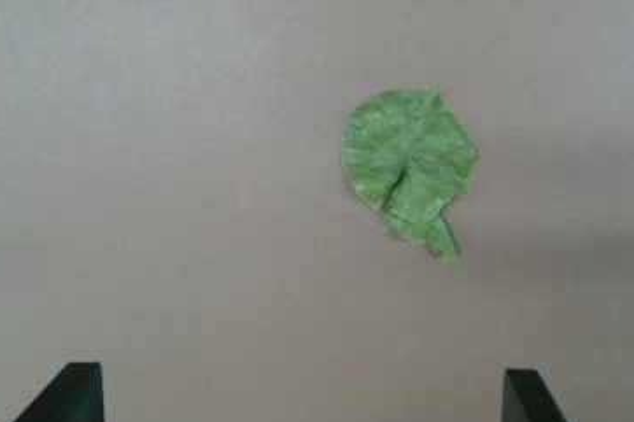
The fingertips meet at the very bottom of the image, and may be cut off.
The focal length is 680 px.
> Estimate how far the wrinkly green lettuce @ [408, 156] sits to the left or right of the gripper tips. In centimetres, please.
Approximately 6.2 centimetres to the right.
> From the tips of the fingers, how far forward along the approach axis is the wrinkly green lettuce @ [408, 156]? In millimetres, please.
413 millimetres in the pointing direction.
